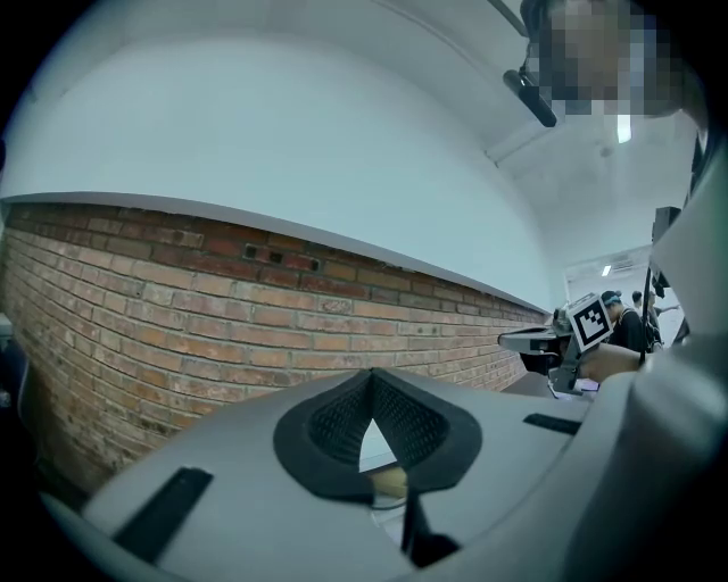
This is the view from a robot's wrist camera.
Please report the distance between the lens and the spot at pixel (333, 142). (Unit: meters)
Depth: 0.463 m.
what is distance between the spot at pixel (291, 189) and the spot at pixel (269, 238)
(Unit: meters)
Best guess: 0.174 m.
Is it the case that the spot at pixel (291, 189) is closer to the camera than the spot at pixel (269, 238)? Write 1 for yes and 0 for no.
1
